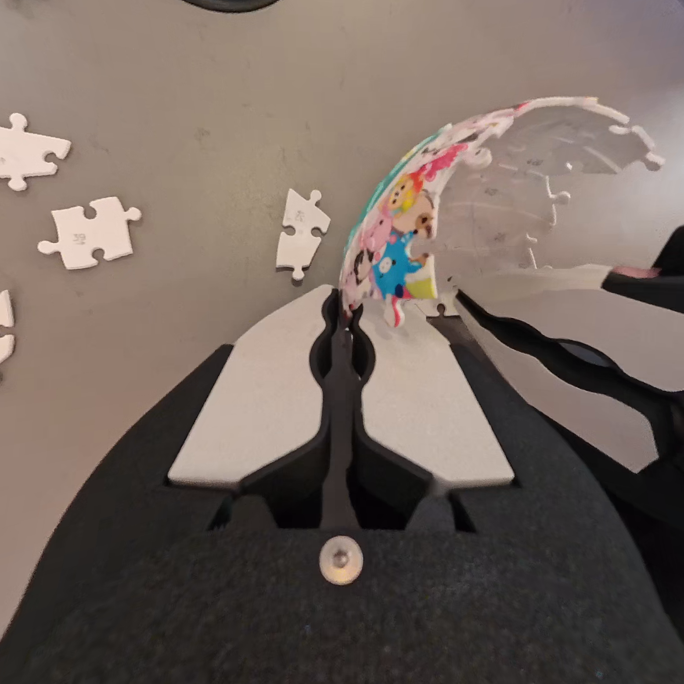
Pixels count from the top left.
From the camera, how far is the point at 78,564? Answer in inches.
roughly 2.2 in

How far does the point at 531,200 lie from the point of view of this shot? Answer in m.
roughly 0.159 m

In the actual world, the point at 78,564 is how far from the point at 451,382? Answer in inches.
roughly 2.9 in

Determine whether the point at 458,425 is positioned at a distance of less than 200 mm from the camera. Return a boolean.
true

